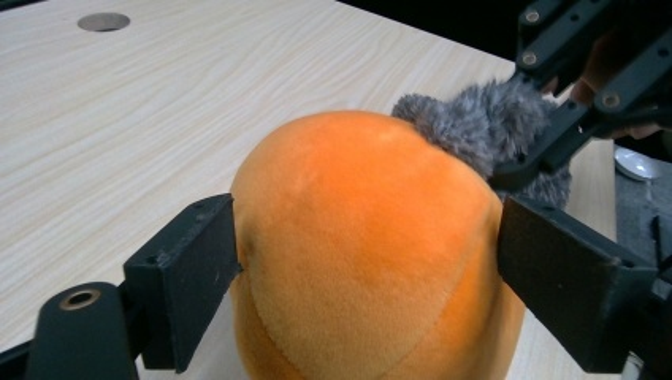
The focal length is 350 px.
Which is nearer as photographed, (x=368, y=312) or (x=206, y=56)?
(x=368, y=312)

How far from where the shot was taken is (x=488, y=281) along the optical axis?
0.314 ft

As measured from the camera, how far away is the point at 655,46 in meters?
0.121

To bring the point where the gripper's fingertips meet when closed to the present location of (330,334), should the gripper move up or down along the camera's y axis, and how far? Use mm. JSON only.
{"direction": "down", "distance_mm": 28}

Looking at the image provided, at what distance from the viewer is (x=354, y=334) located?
0.084 m

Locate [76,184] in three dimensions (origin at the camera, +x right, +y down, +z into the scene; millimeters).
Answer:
(-168, -4, 221)

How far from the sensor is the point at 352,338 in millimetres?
84

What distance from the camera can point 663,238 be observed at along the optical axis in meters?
1.155

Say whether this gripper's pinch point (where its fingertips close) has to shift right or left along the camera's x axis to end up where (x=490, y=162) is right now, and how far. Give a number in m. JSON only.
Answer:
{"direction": "right", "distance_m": 0.045}

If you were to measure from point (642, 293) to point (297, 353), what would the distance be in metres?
0.073

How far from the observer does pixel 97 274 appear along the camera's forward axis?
0.184 metres

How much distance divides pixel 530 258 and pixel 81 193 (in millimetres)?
248

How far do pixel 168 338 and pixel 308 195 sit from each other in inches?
1.95

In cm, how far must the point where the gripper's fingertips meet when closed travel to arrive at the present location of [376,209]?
2.0

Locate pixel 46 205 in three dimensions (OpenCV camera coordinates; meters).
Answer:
(-0.177, 0.009, 0.209)

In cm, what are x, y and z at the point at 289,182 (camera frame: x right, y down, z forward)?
(-1.4, -0.2, 10.4)

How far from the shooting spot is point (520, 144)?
0.398 ft

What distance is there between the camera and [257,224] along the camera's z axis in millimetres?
103

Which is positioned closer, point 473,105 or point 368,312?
point 368,312

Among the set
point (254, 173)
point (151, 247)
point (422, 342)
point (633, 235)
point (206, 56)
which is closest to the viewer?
point (151, 247)

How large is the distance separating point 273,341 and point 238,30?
0.381 m

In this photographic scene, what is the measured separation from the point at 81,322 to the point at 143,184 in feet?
0.645

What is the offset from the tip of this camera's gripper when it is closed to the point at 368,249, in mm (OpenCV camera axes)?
(-1, 8, -24)

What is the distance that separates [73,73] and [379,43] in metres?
0.310

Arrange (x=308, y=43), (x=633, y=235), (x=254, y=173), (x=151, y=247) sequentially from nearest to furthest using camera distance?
(x=151, y=247) → (x=254, y=173) → (x=308, y=43) → (x=633, y=235)

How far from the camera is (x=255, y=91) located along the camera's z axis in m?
0.313

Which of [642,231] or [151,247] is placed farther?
[642,231]
